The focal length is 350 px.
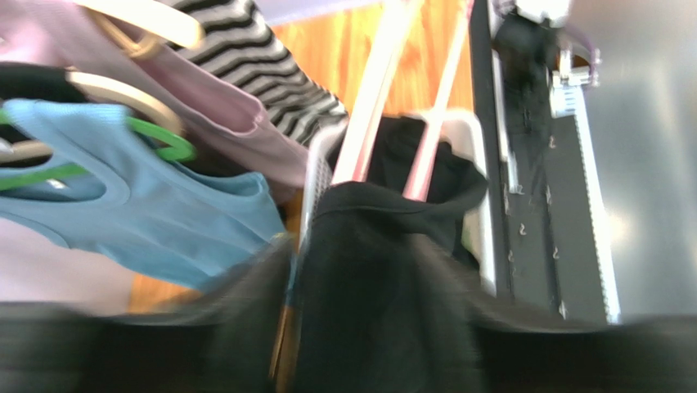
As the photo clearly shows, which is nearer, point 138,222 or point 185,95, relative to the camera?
point 185,95

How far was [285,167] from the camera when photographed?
20.65 inches

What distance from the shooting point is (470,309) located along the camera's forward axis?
0.314 ft

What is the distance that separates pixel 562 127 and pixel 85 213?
26.20 inches

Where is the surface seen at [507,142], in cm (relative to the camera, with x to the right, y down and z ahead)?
(25.4, -9.6, 58.4)

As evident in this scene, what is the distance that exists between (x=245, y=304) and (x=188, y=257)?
421 millimetres

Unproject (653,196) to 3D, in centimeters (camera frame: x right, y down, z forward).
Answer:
(42.1, -0.5, 49.2)

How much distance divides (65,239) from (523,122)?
27.44 inches

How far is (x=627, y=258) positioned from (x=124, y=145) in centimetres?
59.7

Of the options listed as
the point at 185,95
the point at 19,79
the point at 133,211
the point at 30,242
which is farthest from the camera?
the point at 30,242

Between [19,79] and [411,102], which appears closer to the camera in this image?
[19,79]

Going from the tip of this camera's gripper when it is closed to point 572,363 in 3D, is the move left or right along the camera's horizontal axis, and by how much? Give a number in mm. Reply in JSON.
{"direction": "right", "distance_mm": 34}

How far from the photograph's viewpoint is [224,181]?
14.62 inches

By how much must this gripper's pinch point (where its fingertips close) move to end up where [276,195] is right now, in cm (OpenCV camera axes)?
(-13.1, -2.6, 44.6)

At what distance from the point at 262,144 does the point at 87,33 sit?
0.668ft

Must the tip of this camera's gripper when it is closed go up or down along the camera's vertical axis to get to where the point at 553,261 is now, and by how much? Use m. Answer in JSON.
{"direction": "down", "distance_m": 0.071}

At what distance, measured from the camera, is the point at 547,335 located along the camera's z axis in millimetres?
58

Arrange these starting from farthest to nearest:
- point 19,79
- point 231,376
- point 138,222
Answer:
point 138,222, point 19,79, point 231,376

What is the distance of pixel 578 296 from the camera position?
1.587 ft

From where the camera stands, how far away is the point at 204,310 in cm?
7.9

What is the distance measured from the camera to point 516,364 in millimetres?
69

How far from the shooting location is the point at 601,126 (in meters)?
0.543

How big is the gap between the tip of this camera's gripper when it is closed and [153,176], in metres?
0.221

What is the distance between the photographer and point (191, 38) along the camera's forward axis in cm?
26.6

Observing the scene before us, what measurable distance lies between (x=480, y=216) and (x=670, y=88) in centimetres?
37.2

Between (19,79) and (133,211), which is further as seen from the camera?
(133,211)

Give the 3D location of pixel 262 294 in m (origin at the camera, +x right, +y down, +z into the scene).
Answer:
(-0.032, 0.032, 0.121)
